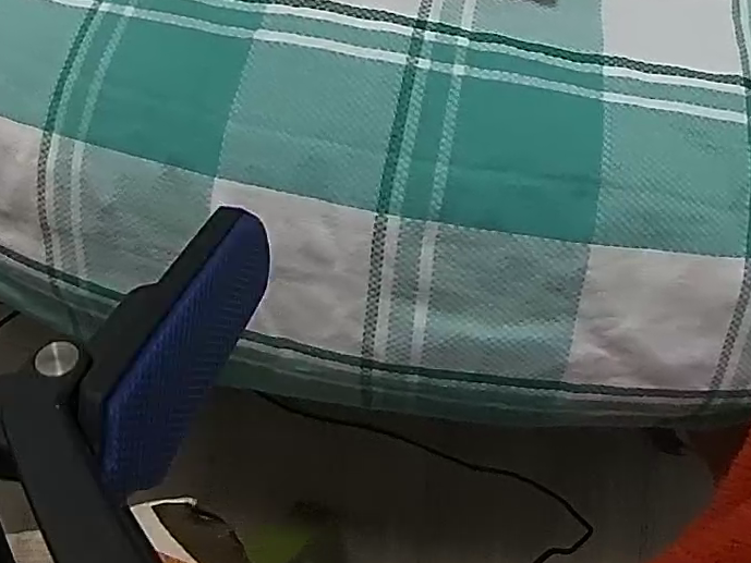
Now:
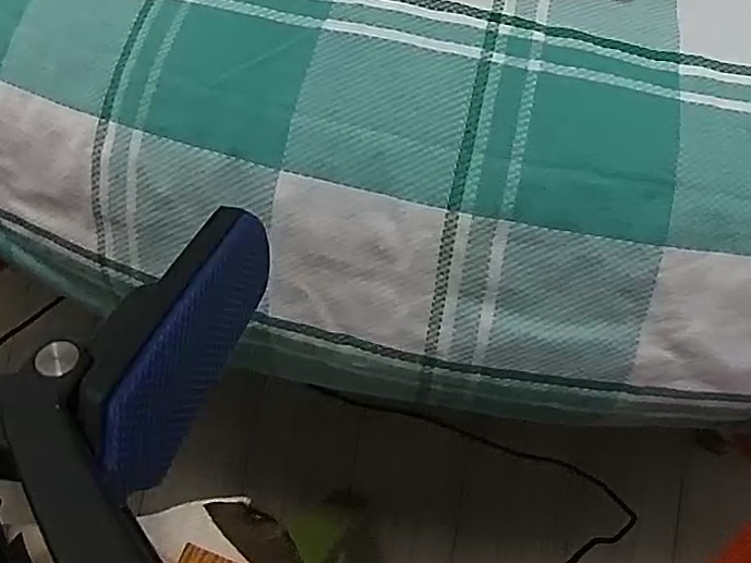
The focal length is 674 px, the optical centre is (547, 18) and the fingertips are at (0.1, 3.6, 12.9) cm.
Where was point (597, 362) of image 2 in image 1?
[533, 360]
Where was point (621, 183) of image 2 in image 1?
[548, 183]
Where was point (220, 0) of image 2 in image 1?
[158, 14]
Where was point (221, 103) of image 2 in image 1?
[159, 114]
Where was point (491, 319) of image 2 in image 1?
[424, 320]
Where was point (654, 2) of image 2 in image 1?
[578, 6]
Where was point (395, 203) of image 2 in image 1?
[328, 207]
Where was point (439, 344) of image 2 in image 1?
[376, 346]
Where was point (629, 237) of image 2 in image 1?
[557, 236]
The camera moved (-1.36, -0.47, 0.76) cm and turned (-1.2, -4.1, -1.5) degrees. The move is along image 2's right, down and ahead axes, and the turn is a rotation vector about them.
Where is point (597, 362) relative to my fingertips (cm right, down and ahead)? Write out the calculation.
Match in image 1: (533, 360)
Lens distortion: too large to triangulate
Depth ~ 28.5 cm
Right of the camera ~ 2.4 cm
Down from the camera ~ 16.1 cm
Offset = (right, down, depth) - fingertips = (2.4, 16.1, 28.5) - (0.1, 3.6, 12.9) = (2.3, 12.5, 15.6) cm
Between the fingers? no
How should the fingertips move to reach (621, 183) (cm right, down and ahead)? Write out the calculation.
Match in image 1: (548, 183)
Lens distortion: too large to triangulate
Depth ~ 29.3 cm
Right of the camera ~ 3.3 cm
Down from the camera ~ 7.4 cm
Offset = (right, down, depth) - fingertips = (3.3, 7.4, 29.3) - (0.1, 3.6, 12.9) = (3.2, 3.8, 16.4) cm
Between the fingers? no
